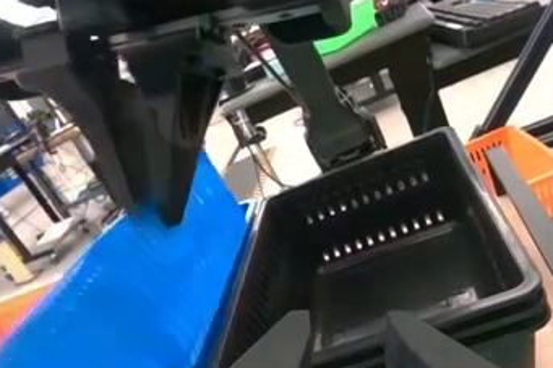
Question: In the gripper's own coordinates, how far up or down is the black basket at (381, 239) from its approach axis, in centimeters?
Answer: down 5.4

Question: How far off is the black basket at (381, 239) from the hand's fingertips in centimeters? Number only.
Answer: 22.0

